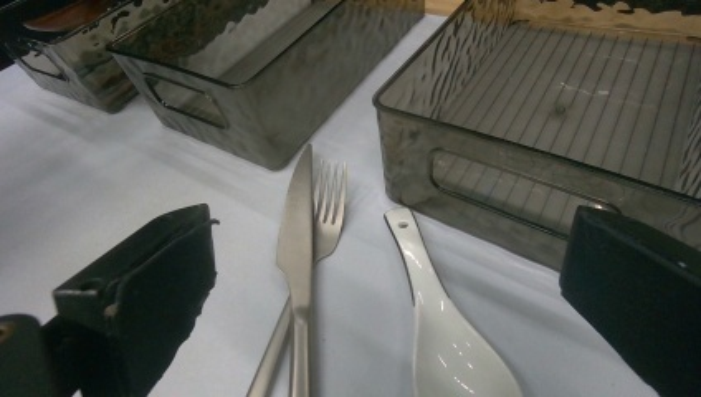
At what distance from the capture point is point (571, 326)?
0.567 ft

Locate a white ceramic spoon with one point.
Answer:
(442, 331)

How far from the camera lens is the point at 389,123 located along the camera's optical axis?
180mm

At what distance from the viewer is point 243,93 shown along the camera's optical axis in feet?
0.701

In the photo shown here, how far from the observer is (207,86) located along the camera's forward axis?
225 mm

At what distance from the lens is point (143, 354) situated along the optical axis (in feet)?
0.206

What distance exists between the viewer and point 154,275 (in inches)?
2.54

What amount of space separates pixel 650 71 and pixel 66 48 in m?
0.474

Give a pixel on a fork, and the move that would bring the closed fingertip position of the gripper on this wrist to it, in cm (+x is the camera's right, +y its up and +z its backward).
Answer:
(331, 199), offset (-2.1, 0.6, -13.2)

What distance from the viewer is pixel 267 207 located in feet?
0.821

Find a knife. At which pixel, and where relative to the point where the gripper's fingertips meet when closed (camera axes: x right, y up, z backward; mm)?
(295, 248), offset (-41, -24, -100)

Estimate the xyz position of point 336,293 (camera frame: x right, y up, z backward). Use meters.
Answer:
(-0.008, -0.054, -0.203)

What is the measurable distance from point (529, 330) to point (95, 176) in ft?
1.112

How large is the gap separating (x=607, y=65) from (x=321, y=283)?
0.934 feet

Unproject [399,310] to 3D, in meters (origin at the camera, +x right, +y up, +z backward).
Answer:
(0.026, -0.060, -0.191)

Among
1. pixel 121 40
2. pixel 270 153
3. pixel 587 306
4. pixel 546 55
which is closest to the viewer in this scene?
pixel 587 306

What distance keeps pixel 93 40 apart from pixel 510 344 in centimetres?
39.7

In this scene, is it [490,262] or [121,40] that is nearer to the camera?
[490,262]

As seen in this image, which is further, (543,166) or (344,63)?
(344,63)

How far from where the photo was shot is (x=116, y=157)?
1.021 ft
